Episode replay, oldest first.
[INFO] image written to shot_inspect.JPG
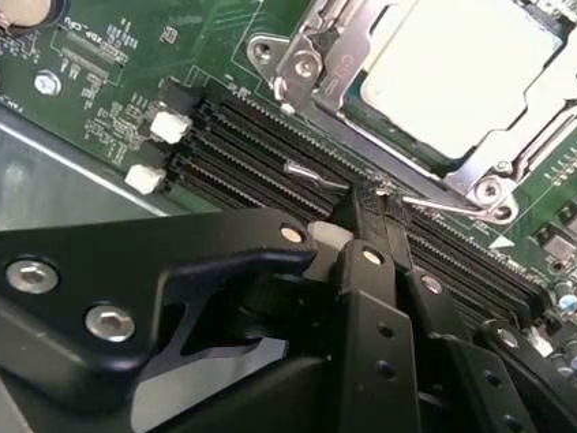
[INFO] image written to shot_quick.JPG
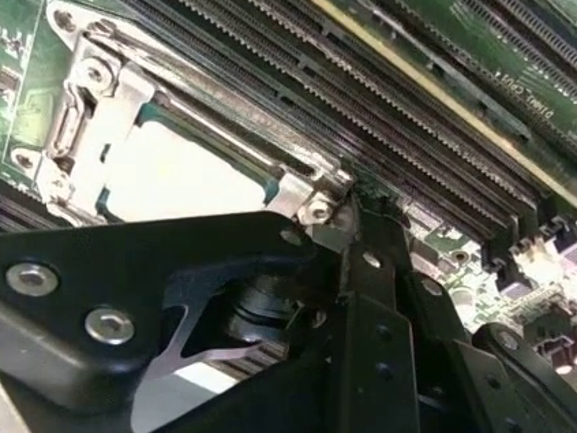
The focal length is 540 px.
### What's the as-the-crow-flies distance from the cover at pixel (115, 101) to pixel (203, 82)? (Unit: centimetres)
2.4

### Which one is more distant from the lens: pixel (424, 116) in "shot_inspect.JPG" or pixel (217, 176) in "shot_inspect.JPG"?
pixel (217, 176) in "shot_inspect.JPG"

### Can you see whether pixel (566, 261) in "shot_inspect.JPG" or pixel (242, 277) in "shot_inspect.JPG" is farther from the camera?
pixel (566, 261) in "shot_inspect.JPG"

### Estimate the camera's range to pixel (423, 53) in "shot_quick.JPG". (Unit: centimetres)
12.4

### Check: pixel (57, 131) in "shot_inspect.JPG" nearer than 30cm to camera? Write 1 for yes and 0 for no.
1

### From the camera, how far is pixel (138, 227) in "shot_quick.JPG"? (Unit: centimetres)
9.4

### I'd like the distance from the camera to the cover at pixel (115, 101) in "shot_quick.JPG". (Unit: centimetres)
14.7

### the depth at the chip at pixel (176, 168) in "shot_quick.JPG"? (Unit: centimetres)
15.6

